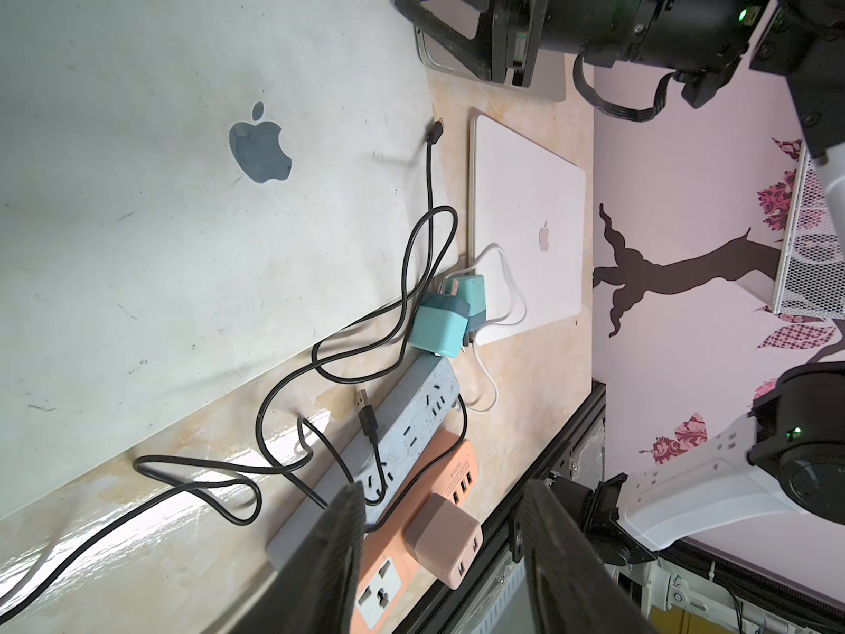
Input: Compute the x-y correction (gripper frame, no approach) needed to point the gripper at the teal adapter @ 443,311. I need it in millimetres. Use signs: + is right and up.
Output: +4, -43
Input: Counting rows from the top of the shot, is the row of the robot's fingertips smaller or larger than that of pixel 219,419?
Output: larger
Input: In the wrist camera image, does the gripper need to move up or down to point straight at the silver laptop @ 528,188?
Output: up
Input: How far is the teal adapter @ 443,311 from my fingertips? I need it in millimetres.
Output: 193
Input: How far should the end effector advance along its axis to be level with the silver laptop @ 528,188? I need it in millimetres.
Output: 374
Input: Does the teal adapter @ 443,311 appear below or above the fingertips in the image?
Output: above
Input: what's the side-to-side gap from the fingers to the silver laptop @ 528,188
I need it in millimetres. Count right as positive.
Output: +106
